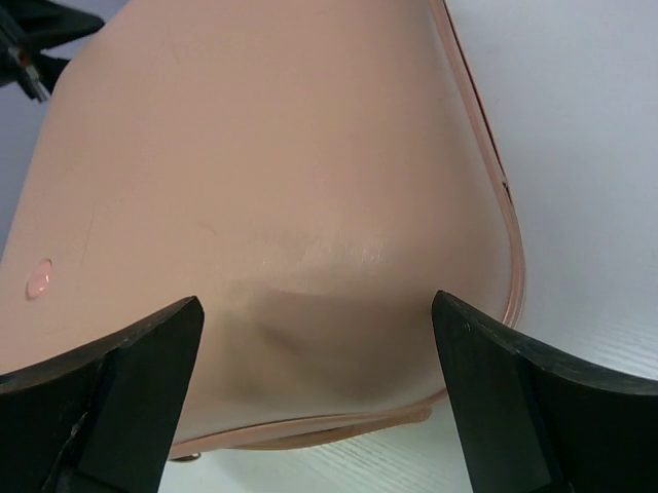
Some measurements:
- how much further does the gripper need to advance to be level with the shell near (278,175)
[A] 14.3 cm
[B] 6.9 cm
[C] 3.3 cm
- B
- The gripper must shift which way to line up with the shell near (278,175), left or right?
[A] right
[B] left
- B
